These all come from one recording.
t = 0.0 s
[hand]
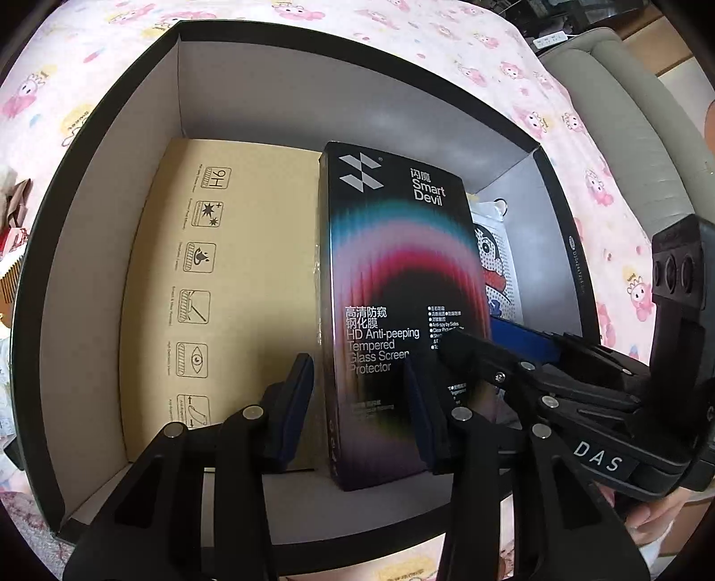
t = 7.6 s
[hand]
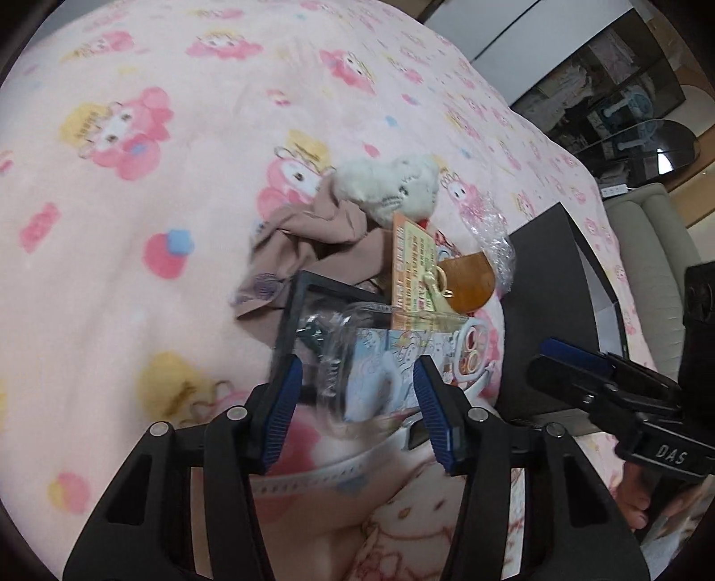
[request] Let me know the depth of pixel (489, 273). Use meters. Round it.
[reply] 0.26
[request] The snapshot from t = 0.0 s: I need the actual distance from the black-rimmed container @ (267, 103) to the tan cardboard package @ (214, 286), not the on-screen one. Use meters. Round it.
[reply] 0.13
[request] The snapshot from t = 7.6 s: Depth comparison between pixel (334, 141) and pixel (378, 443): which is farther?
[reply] pixel (334, 141)
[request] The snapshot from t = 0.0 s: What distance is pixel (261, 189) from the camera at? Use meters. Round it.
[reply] 0.16
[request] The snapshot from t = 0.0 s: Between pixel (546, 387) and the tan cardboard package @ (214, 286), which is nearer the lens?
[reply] pixel (546, 387)
